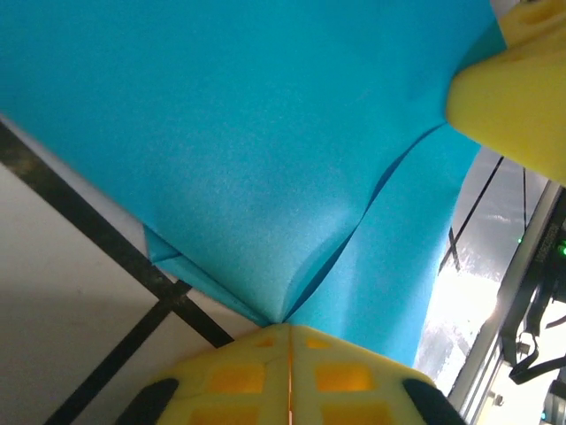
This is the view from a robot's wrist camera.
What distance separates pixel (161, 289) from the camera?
Somewhere near 6.7 cm.
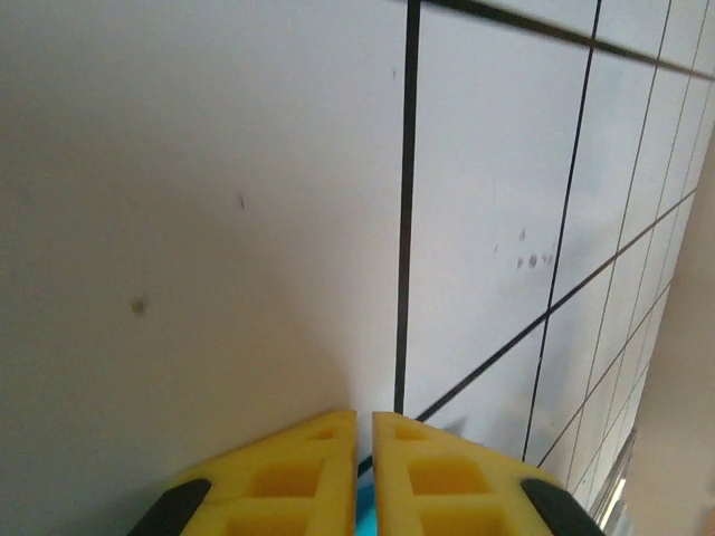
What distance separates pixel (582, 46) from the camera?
Somewhere near 14.2 cm.
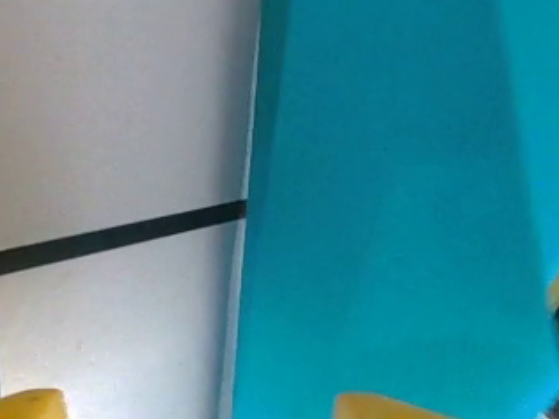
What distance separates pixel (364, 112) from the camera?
Somewhere near 12.1 cm.
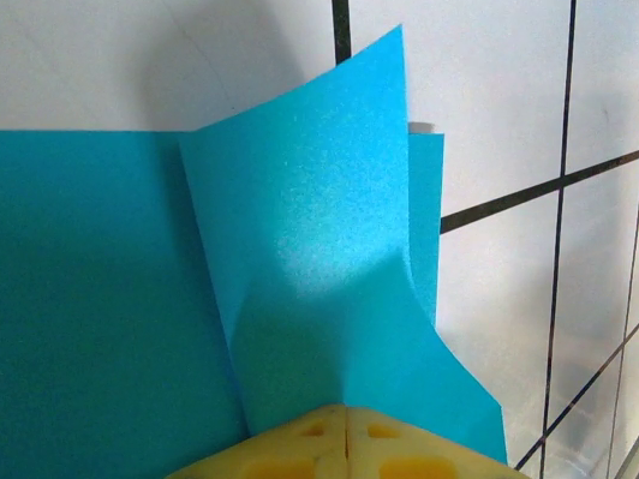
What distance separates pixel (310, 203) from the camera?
Somewhere near 7.6 cm.
